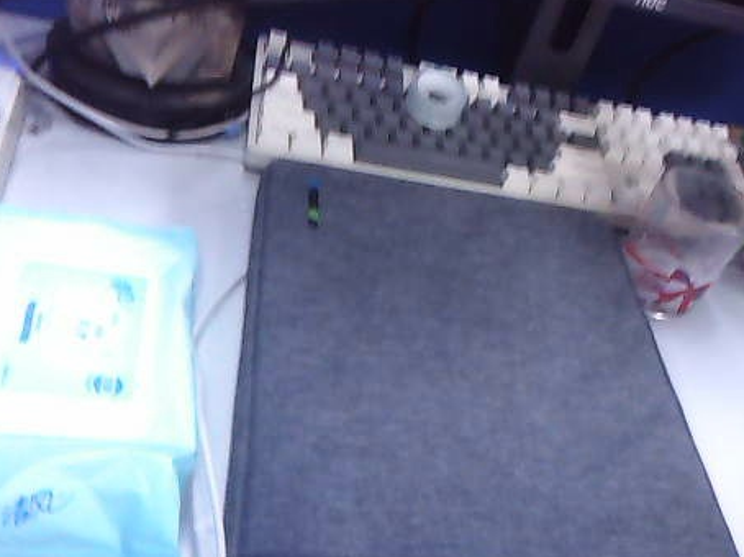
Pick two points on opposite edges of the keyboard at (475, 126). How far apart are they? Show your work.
Actual size ≈ 43.0 cm
Edges: (254, 98), (736, 160)
Size in pixels = √((736 − 254)² + (160 − 98)²) = 486 px
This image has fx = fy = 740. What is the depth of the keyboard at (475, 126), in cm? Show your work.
Depth = focal length × actual size ÷ size in pixels = 740 × 43.0 ÷ 486 = 65.5 cm
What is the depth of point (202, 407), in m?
0.402
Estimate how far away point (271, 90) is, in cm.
56.7
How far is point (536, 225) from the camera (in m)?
0.563
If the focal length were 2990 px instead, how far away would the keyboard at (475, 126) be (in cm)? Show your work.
Depth = focal length × actual size ÷ size in pixels = 2990 × 43.0 ÷ 486 = 264.5 cm
